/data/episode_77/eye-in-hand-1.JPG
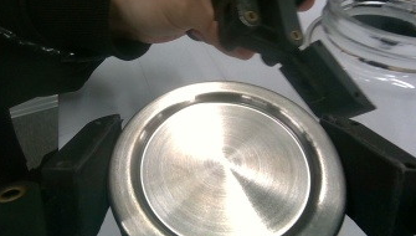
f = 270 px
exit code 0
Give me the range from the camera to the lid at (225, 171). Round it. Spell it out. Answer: seven centimetres
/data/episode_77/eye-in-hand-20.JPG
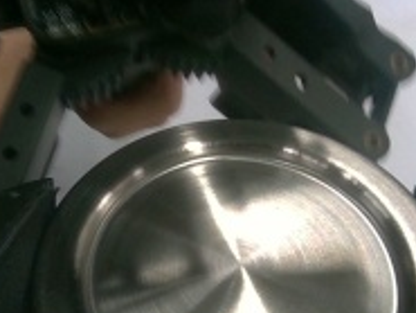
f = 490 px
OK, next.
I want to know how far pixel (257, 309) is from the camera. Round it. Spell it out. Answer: seven centimetres
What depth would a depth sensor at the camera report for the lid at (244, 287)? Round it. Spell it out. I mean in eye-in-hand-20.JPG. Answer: seven centimetres
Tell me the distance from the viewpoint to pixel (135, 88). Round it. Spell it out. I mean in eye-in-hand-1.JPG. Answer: thirty-three centimetres
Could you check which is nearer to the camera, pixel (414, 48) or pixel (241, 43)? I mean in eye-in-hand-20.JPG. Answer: pixel (241, 43)
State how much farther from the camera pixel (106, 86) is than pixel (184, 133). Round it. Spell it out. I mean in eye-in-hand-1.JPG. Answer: twenty-five centimetres
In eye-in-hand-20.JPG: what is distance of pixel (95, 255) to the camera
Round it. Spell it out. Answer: eight centimetres
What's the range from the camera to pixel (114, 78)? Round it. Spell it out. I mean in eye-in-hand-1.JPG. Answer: thirty-four centimetres
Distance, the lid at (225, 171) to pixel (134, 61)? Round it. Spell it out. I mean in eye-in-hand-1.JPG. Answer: thirty-two centimetres
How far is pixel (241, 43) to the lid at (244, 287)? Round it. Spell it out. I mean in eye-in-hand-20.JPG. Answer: six centimetres
